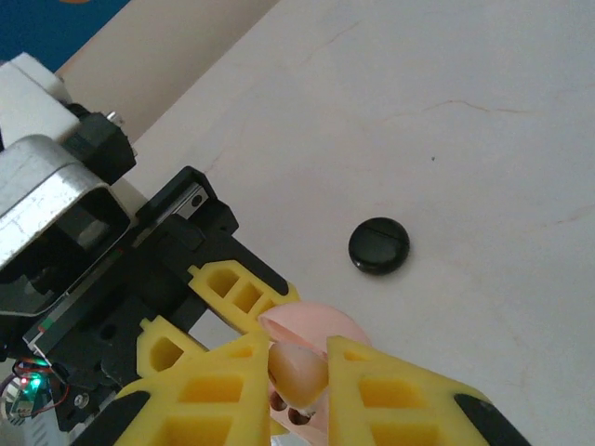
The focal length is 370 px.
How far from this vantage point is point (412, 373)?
7.0 cm

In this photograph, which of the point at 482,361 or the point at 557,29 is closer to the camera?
the point at 482,361

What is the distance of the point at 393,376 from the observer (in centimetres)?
7.0

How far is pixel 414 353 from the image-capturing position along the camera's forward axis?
10.12 inches

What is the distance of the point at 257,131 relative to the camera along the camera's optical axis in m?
0.462

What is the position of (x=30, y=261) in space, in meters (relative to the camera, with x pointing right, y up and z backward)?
(-0.067, -0.010, -0.091)

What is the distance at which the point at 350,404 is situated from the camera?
0.060 m

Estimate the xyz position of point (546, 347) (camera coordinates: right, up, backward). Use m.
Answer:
(0.157, -0.078, -0.226)

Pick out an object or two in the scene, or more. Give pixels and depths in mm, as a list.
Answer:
- pale pink earbud (298, 370): 90 mm
- black round disc-shaped case (379, 245): 290 mm

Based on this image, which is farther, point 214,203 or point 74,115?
point 214,203

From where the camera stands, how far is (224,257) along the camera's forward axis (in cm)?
14.7

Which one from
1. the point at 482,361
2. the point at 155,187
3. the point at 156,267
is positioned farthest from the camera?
the point at 155,187

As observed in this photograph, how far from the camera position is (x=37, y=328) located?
137mm

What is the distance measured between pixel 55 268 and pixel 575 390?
0.268 metres

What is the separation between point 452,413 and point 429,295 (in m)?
0.229

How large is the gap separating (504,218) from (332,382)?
0.852 feet

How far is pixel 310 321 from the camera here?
0.121 meters

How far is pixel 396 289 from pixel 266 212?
0.162 metres
